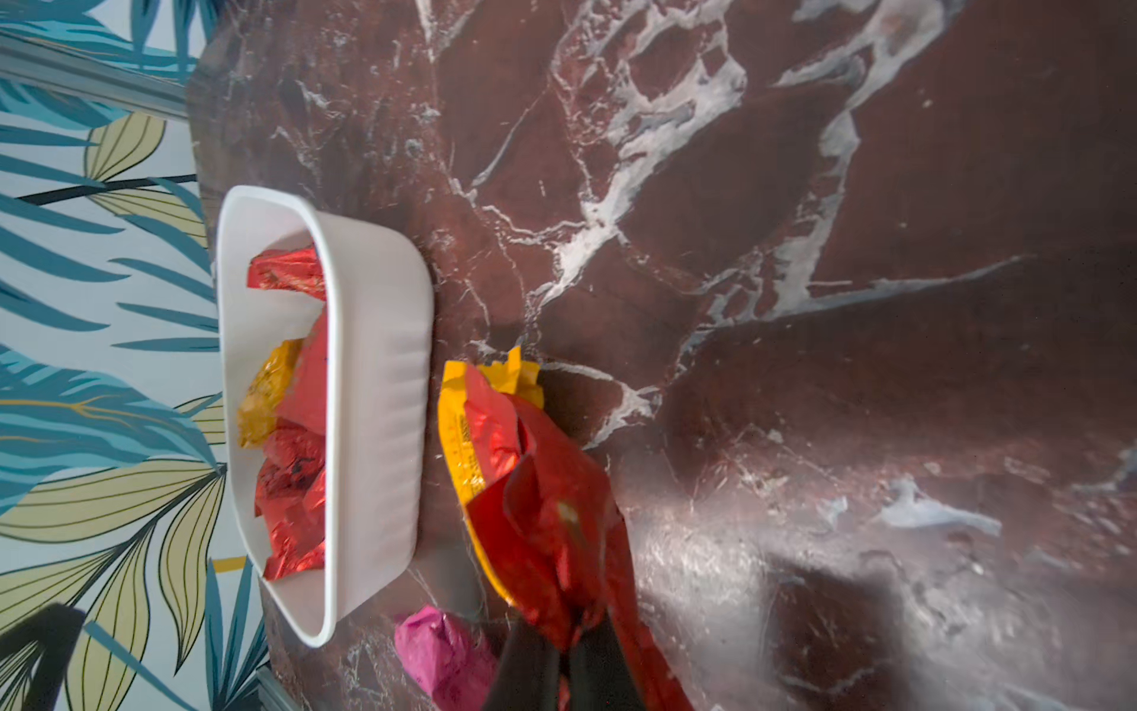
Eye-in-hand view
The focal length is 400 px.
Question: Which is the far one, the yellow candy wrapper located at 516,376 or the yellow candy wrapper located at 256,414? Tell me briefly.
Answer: The yellow candy wrapper located at 256,414 sits farther back.

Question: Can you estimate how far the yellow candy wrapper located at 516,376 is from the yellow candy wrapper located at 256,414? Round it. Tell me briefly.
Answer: roughly 0.20 metres

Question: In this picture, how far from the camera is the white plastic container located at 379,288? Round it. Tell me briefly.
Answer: That's 0.20 metres.

